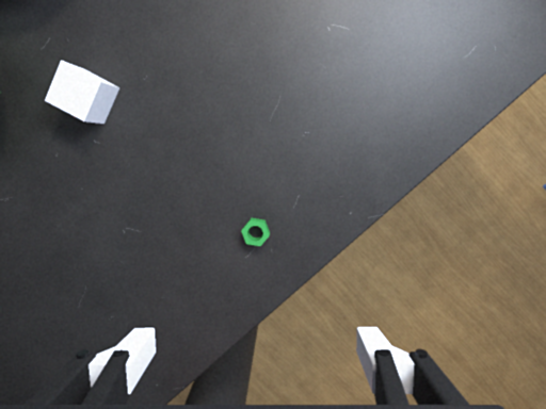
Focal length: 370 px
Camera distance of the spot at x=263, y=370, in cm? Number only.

133.2

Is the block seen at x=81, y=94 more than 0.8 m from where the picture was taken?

No

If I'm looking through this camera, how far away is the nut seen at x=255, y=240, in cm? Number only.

39.2

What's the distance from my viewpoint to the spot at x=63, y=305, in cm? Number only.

42.4

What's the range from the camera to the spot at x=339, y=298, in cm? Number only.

127.8

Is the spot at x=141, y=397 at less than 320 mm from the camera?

No

